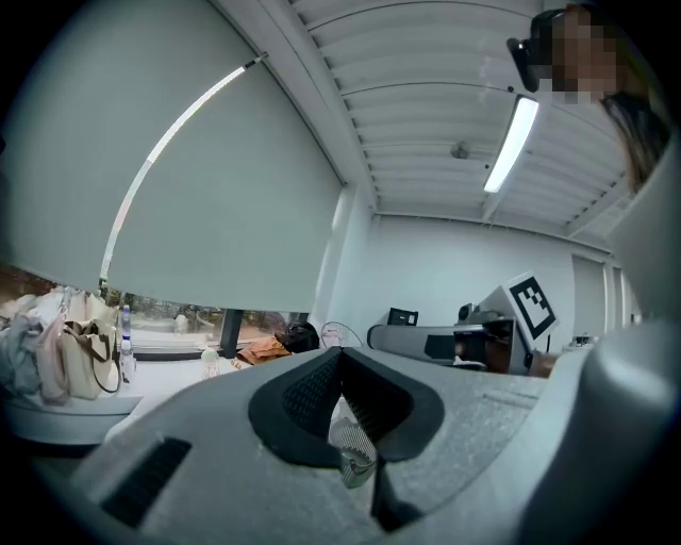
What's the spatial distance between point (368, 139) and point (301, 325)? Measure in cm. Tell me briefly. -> The distance separating point (368, 139) and point (301, 325) is roughly 231.9 centimeters.
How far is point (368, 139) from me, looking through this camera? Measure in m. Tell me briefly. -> From the lens, point (368, 139) is about 1.695 meters away.
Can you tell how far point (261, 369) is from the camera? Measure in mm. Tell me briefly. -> Point (261, 369) appears at a camera distance of 70 millimeters.
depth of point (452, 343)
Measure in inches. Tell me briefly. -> Point (452, 343) sits 4.4 inches from the camera.
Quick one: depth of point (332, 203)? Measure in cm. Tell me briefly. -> The depth of point (332, 203) is 201.0 centimeters.
